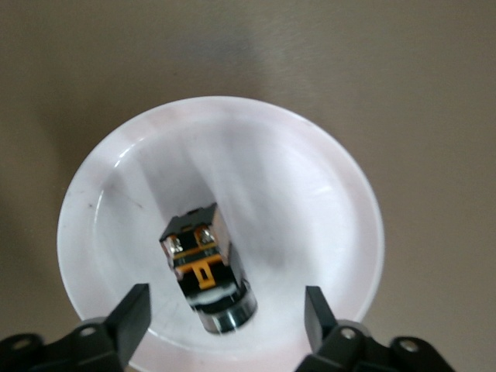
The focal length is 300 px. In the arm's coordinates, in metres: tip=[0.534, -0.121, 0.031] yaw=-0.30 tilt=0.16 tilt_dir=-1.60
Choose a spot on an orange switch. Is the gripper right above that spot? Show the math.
Orange switch: at (203, 267)
Going straight down, the gripper lands at: (230, 296)
Error right in the image ≈ -0.013 m
Error up in the image ≈ 0.020 m
Image right, in the arm's axes = (cos(yaw), sin(yaw)) = (cos(-0.30), sin(-0.30)) = (0.955, -0.296)
Image up, in the arm's axes = (-sin(yaw), cos(yaw)) = (0.296, 0.955)
Move = error right × image right + error up × image up = -0.013 × (0.955, -0.296) + 0.020 × (0.296, 0.955) = (-0.006, 0.023) m
Target = tip + move = (0.534, -0.121) + (-0.006, 0.023) = (0.528, -0.098) m
Length of the move = √((-0.006)² + 0.023²) = 0.024 m
Lined up (within 0.02 m)? 0.024 ≥ 0.02, so no
